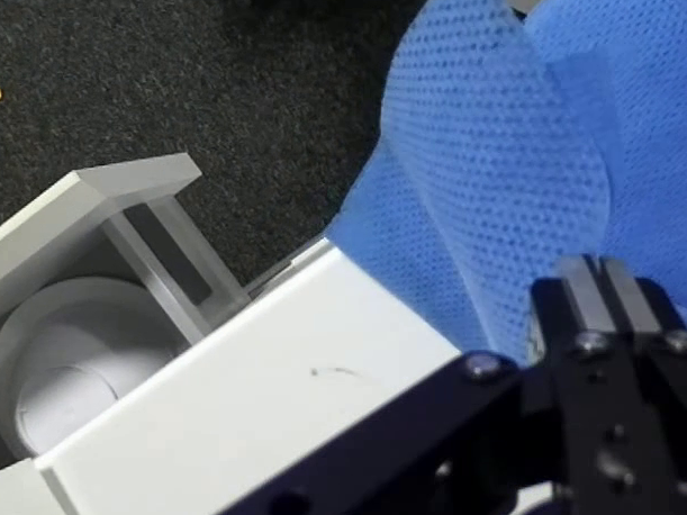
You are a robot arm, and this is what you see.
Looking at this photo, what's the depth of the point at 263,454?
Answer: 35.7 centimetres
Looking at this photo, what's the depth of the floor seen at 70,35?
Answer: 127.4 centimetres
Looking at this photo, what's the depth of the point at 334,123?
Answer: 123.0 centimetres
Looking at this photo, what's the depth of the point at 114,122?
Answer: 128.9 centimetres
